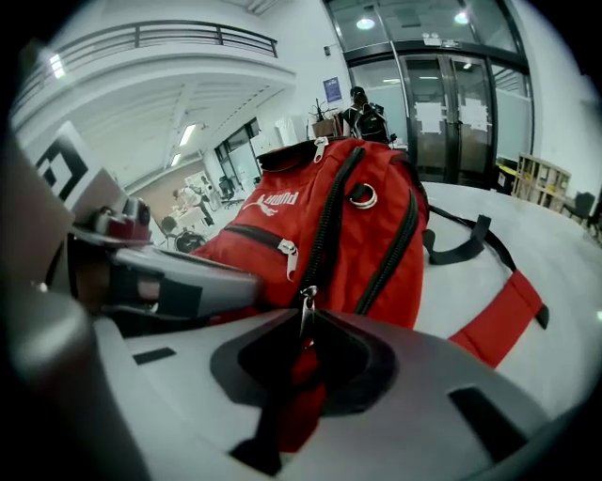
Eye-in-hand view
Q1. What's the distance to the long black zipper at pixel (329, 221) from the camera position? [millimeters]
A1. 127 mm

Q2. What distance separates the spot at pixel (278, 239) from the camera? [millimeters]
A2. 153 mm

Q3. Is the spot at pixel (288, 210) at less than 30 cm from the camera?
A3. yes

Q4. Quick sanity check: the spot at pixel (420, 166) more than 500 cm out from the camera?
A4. no

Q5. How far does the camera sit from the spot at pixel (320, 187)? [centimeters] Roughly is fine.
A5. 14 cm

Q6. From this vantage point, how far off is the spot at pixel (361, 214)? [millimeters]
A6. 139 mm

